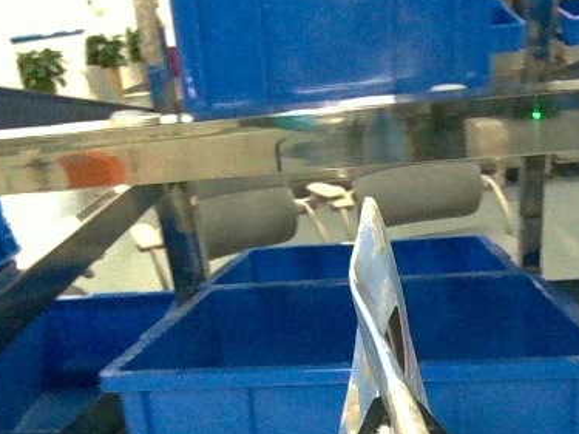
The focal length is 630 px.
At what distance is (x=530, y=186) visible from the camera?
1.06m

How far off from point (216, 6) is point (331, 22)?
118 mm

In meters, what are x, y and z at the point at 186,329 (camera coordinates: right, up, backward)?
(-0.125, -0.140, -0.768)

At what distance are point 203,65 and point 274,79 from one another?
7.6 cm

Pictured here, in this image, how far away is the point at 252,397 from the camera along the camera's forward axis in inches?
21.65

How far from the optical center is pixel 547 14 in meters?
0.96

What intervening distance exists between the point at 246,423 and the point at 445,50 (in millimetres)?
421

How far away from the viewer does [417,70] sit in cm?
65.8

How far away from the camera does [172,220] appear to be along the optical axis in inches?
46.53

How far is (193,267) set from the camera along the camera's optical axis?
1205 millimetres

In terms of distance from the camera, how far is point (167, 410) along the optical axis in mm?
565

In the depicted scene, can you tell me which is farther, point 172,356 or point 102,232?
point 102,232

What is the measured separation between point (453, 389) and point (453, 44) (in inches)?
13.84

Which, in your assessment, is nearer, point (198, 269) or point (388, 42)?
point (388, 42)

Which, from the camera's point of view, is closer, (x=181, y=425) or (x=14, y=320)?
(x=181, y=425)

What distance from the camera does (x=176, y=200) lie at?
1165 mm

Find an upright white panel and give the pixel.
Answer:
(371, 315)

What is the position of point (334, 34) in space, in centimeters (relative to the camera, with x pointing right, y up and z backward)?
(4.8, 18.6, -66.0)
